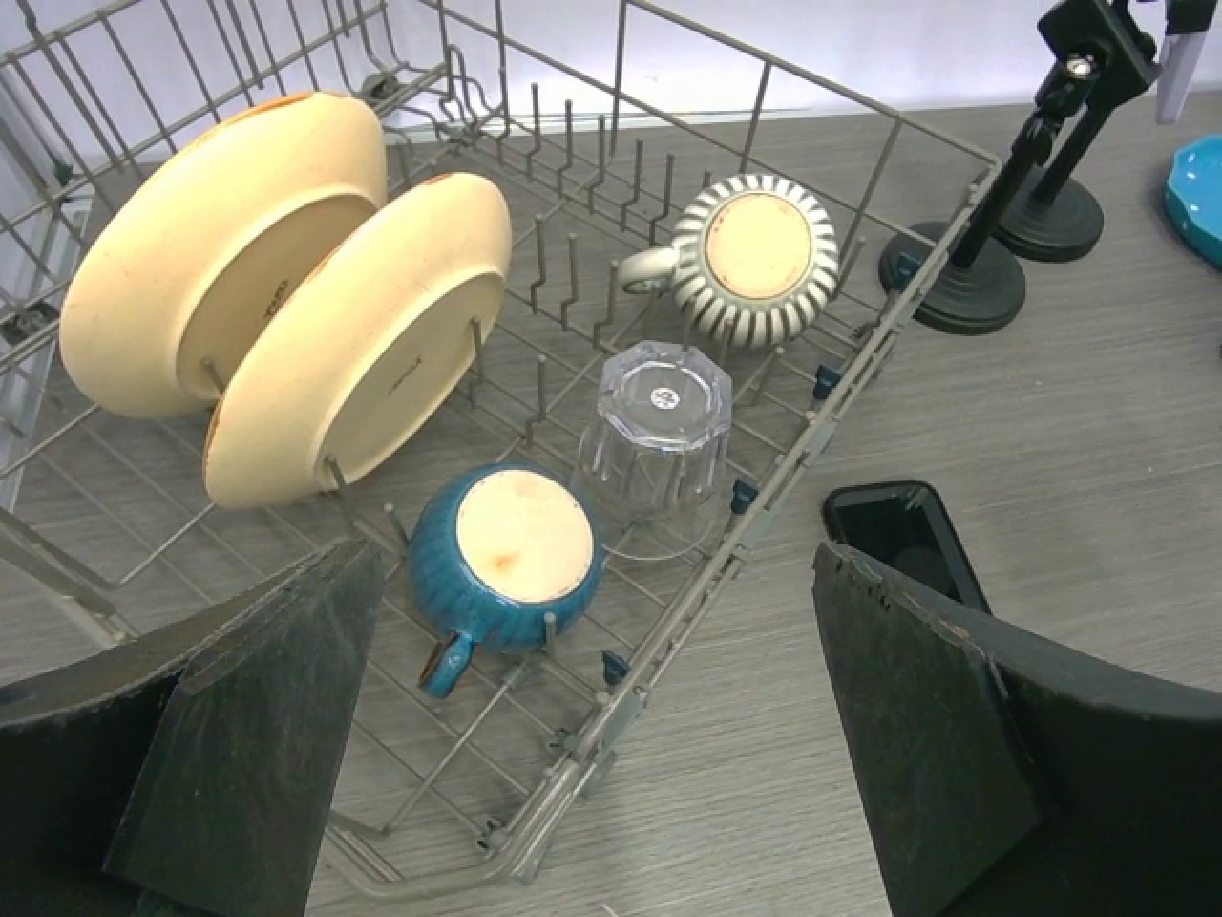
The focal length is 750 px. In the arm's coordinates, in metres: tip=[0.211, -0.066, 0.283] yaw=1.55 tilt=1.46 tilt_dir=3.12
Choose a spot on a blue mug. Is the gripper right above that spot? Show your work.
Blue mug: at (506, 549)
Going straight down, the gripper lands at: (575, 790)
Error right in the image: about -0.032 m
Error up in the image: about 0.075 m
Image right, in the arm's axes = (cos(yaw), sin(yaw)) = (cos(1.55), sin(1.55)) = (0.021, 1.000)
Image up, in the arm's axes = (-sin(yaw), cos(yaw)) = (-1.000, 0.021)
Move = error right * image right + error up * image up = -0.032 * (0.021, 1.000) + 0.075 * (-1.000, 0.021) = (-0.076, -0.030) m
New position = tip + move = (0.211, -0.066) + (-0.076, -0.030) = (0.135, -0.096) m
Distance to move = sqrt((-0.076)^2 + (-0.030)^2) = 0.082 m
Lined up (within 0.02 m)? 0.082 >= 0.02, so no
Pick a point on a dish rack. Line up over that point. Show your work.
Dish rack: at (455, 791)
Going straight down, the gripper lands at: (575, 790)
Error right in the image: about -0.059 m
Error up in the image: about 0.000 m
Image right, in the arm's axes = (cos(yaw), sin(yaw)) = (cos(1.55), sin(1.55)) = (0.021, 1.000)
Image up, in the arm's axes = (-sin(yaw), cos(yaw)) = (-1.000, 0.021)
Move = error right * image right + error up * image up = -0.059 * (0.021, 1.000) + 0.000 * (-1.000, 0.021) = (-0.001, -0.059) m
New position = tip + move = (0.211, -0.066) + (-0.001, -0.059) = (0.210, -0.125) m
Distance to move = sqrt((-0.001)^2 + (-0.059)^2) = 0.059 m
Lined up before moving (within 0.02 m)? 0.059 >= 0.02, so no
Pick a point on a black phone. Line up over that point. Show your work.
Black phone: at (898, 520)
Going straight down, the gripper lands at: (575, 790)
Error right in the image: about 0.195 m
Error up in the image: about 0.154 m
Image right, in the arm's axes = (cos(yaw), sin(yaw)) = (cos(1.55), sin(1.55)) = (0.021, 1.000)
Image up, in the arm's axes = (-sin(yaw), cos(yaw)) = (-1.000, 0.021)
Move = error right * image right + error up * image up = 0.195 * (0.021, 1.000) + 0.154 * (-1.000, 0.021) = (-0.150, 0.198) m
New position = tip + move = (0.211, -0.066) + (-0.150, 0.198) = (0.061, 0.132) m
Distance to move = sqrt((-0.150)^2 + 0.198^2) = 0.248 m
Lined up before moving (within 0.02 m)? 0.248 >= 0.02, so no
